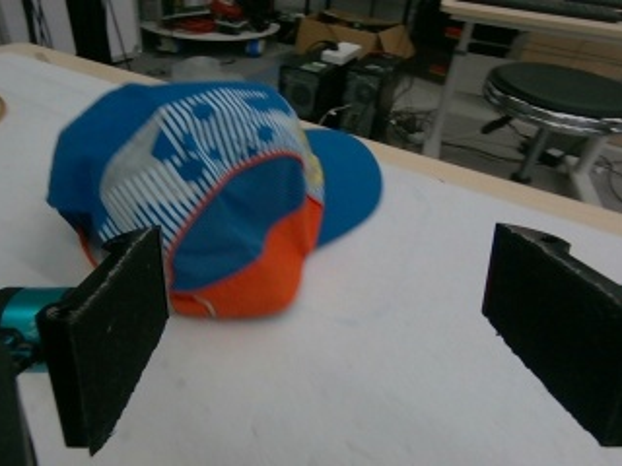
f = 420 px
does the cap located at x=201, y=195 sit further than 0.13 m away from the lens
Yes
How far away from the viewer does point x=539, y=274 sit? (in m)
About 0.088 m
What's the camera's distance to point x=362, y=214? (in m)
About 0.329 m
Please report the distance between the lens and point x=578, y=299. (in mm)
About 78 mm
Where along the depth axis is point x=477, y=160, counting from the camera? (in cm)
About 194.2 cm
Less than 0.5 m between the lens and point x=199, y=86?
Yes
